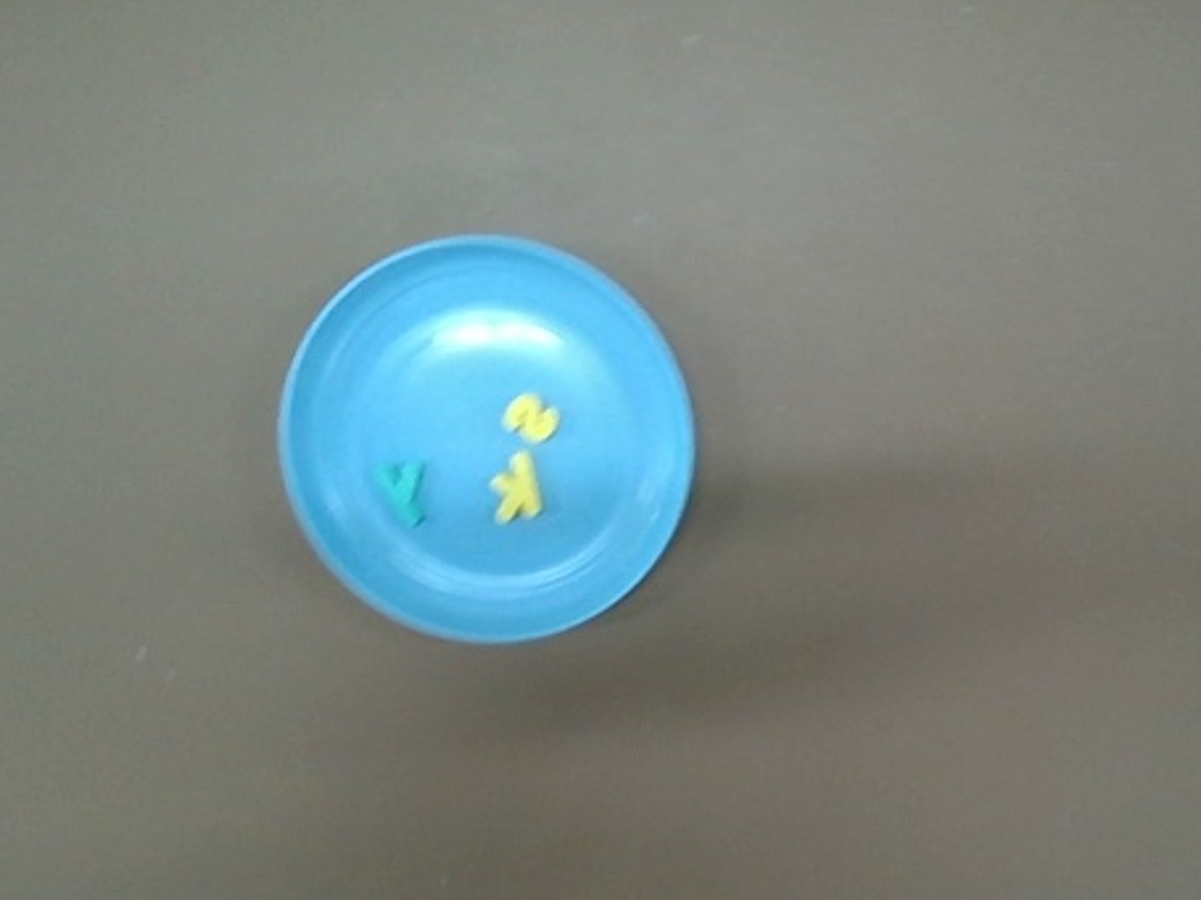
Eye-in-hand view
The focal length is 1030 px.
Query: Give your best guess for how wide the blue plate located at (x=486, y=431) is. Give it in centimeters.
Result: 19.8
